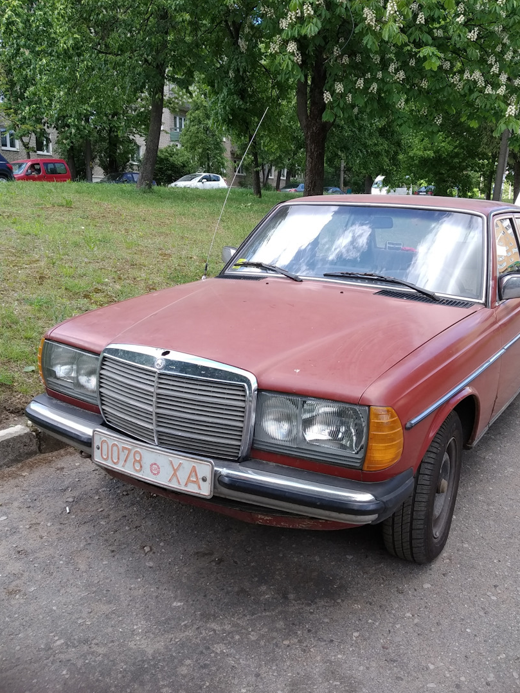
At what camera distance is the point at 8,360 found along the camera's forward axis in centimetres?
502

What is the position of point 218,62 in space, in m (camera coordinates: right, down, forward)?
(-0.90, -6.21, 13.89)

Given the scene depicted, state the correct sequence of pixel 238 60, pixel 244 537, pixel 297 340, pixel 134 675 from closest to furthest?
1. pixel 134 675
2. pixel 297 340
3. pixel 244 537
4. pixel 238 60

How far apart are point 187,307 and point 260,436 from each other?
1.01 m

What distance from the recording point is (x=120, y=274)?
791cm

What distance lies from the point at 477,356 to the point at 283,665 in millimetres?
1721

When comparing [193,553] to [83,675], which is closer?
[83,675]

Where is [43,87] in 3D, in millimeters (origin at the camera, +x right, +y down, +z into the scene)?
(-5469, -6547, 16168)

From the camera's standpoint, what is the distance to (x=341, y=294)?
3.39 meters

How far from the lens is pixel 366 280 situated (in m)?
3.55

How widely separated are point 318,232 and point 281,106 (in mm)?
18312

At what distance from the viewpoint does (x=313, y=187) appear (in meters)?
12.7

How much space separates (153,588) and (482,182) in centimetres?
3164

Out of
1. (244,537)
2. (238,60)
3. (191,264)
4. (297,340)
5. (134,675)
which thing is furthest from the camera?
(238,60)

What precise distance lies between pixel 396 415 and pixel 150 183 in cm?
1800

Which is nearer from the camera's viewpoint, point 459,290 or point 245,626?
point 245,626

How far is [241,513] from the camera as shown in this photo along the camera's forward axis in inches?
104

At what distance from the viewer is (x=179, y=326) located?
9.72 feet

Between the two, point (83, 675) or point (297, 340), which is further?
point (297, 340)

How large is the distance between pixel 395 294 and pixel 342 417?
1.19 meters

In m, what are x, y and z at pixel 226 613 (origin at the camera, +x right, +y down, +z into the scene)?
(-0.14, 1.12, 2.70)

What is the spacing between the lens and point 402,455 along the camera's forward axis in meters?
2.50

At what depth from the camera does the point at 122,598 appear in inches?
110
